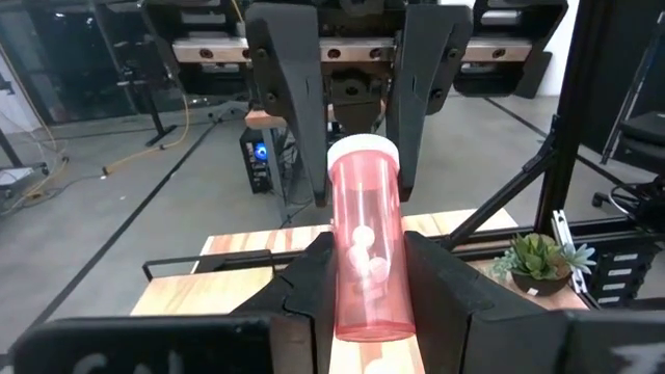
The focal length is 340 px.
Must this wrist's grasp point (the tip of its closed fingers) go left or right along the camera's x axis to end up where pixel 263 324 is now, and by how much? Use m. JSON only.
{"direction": "left", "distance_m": 0.018}

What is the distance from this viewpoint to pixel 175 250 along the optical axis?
233.9 cm

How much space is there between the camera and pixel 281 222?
2476mm

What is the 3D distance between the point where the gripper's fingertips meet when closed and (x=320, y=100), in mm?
60

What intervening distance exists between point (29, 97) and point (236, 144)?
2828mm

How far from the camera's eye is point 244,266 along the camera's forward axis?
76.1 cm

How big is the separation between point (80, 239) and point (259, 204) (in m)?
1.419

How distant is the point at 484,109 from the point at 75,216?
4.646 meters

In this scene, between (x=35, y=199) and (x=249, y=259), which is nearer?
(x=249, y=259)

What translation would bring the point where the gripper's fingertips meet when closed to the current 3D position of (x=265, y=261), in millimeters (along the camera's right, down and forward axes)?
(-170, 142, 656)

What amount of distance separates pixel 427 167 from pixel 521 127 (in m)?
1.407

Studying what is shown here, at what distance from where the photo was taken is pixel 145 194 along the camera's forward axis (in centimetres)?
315.6

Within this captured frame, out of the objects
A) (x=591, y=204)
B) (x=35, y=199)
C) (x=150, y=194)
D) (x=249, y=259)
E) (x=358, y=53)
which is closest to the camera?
(x=358, y=53)

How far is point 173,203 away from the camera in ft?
9.726

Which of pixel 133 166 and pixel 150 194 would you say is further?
pixel 133 166

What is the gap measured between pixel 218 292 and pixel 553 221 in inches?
24.64

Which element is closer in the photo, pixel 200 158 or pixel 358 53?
pixel 358 53

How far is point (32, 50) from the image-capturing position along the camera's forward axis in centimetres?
415.9

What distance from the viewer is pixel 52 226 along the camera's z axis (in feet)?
9.303

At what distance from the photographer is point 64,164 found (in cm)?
400.0

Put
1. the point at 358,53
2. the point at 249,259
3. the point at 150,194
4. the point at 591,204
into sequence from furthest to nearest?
the point at 150,194 > the point at 591,204 > the point at 249,259 > the point at 358,53

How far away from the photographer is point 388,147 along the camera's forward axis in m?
0.116

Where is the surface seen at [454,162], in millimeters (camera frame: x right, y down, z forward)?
(1099, -260, 3109)

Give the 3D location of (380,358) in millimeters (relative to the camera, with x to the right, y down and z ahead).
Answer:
(72, 271, 539)

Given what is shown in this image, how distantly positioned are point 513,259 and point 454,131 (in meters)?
3.441

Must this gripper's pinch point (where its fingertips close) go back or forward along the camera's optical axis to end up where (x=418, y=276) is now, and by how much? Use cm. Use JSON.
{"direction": "back", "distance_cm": 2.4}

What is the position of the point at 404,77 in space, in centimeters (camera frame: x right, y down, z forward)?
(2.8, -4.5, 13.4)
